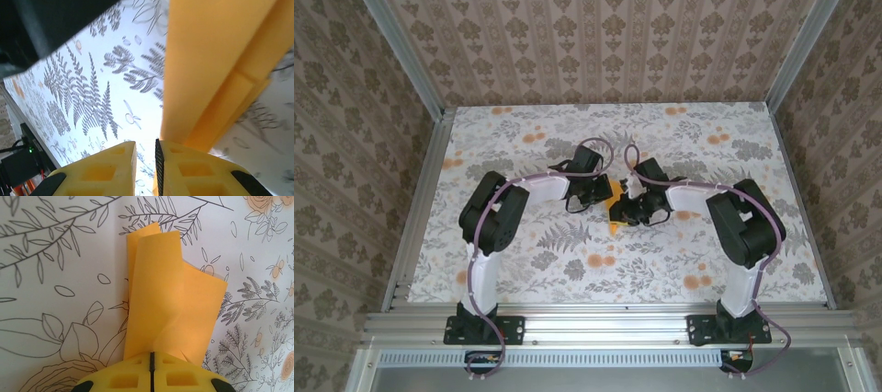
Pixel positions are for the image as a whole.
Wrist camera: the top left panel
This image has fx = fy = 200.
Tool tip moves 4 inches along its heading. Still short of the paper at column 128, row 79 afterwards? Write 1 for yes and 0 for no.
0
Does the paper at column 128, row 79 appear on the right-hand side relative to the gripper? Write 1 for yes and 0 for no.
0
